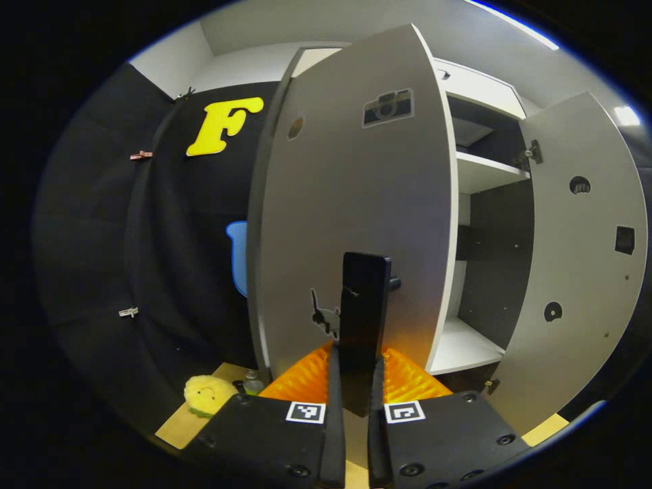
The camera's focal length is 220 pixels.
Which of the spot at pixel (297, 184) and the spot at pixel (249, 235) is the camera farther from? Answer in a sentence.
The farther one is the spot at pixel (249, 235).
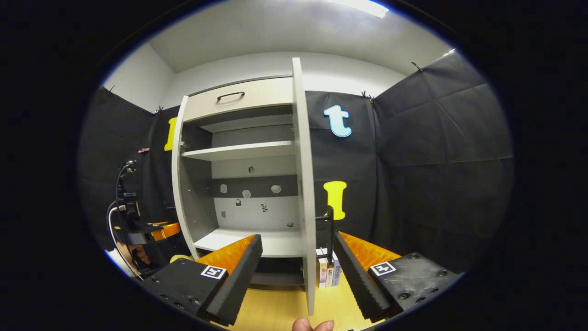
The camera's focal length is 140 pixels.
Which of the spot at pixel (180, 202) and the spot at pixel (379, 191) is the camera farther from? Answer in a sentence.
The farther one is the spot at pixel (379, 191).
